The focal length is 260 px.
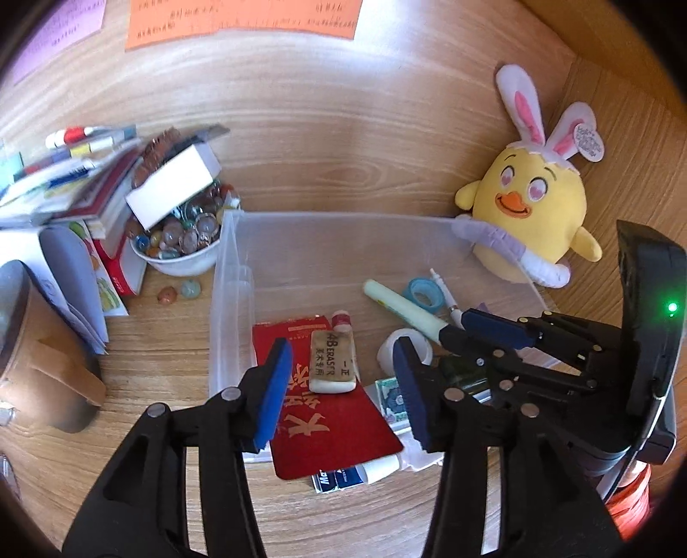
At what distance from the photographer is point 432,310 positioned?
231mm

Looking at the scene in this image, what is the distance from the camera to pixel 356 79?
198mm

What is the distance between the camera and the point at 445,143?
27.5 cm

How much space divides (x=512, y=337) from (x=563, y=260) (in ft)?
0.634

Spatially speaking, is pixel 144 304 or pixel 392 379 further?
pixel 144 304

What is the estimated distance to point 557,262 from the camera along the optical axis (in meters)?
0.235

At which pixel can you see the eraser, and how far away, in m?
[332, 360], 0.137 m

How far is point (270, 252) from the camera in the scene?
0.214 metres

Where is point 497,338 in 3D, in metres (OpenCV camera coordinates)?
(0.109, 0.043, 0.161)

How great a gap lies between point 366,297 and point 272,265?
0.092 m

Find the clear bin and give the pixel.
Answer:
[223,300]

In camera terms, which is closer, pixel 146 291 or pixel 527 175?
pixel 146 291

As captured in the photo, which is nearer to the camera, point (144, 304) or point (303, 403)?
point (303, 403)

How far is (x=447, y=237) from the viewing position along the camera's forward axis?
0.815ft

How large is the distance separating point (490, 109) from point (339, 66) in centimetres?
19.7

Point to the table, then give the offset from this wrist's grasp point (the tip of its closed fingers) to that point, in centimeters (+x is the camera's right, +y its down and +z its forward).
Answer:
[161, 365], offset (-14.5, 3.5, 3.4)

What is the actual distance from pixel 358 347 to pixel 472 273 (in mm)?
166

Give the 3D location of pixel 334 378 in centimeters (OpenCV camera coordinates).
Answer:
(-0.5, 5.1, 12.7)

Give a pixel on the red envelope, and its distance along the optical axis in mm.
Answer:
(330, 412), 113 mm

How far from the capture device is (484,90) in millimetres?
220

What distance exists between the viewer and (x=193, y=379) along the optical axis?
16.7 cm
